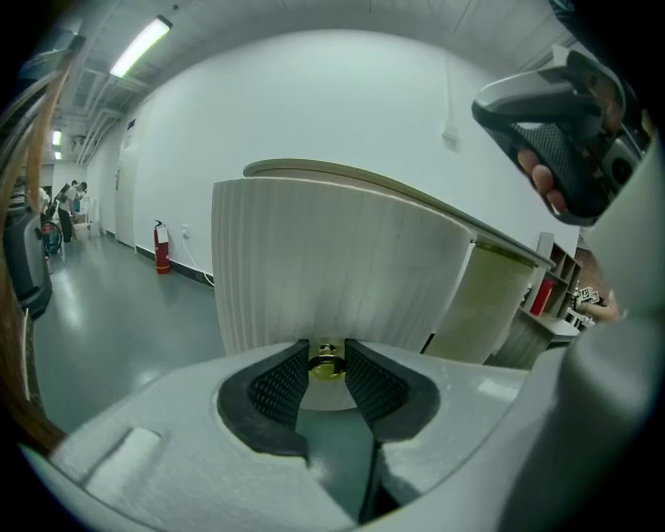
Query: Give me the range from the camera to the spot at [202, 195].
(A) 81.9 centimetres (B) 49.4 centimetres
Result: (A) 81.9 centimetres
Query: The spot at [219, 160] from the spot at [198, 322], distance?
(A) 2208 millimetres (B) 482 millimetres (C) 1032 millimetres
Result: (C) 1032 millimetres
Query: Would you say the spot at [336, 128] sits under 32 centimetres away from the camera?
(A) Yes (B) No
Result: (B) No
